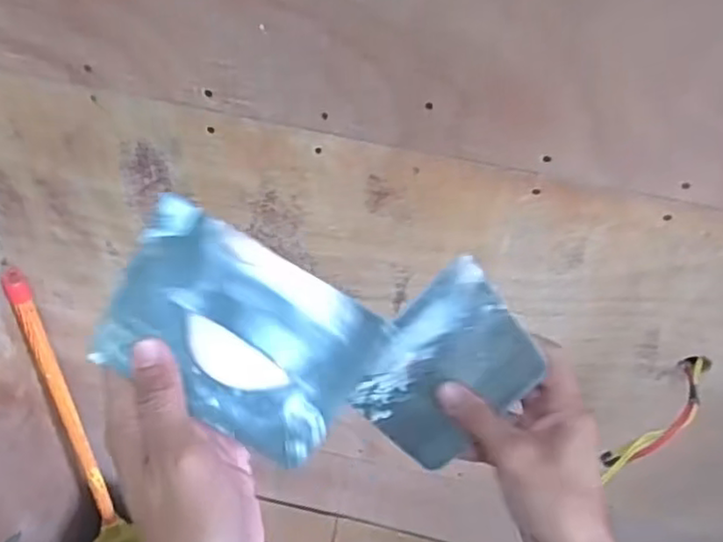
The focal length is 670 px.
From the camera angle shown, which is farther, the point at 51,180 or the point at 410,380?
the point at 51,180

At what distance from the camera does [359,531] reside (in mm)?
1226

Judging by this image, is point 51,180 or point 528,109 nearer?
point 528,109

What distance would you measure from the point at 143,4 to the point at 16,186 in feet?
1.031

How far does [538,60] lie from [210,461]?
1.381 ft

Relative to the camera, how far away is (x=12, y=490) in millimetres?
980

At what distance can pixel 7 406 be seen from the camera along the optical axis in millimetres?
927

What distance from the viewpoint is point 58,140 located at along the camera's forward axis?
691mm

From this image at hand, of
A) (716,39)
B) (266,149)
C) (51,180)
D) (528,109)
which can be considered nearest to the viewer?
(716,39)

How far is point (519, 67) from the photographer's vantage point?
1.838 feet

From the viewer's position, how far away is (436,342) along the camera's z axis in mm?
459

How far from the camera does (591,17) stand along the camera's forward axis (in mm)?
521

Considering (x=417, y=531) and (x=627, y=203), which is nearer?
(x=627, y=203)

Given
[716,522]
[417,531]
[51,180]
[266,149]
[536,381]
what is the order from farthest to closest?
1. [417,531]
2. [716,522]
3. [51,180]
4. [266,149]
5. [536,381]

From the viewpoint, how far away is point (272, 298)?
355mm

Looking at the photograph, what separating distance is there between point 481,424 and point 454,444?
0.027 metres

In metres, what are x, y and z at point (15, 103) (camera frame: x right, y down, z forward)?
(-0.353, -0.170, 0.671)

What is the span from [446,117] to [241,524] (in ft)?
1.353

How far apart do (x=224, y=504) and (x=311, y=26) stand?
0.407 m

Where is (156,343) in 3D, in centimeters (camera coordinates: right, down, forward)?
(-10.0, 3.5, 32.4)

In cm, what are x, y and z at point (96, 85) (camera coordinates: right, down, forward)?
(-25.6, -18.0, 64.0)

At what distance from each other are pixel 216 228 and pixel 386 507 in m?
1.021

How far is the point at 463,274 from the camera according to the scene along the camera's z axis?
1.504 feet
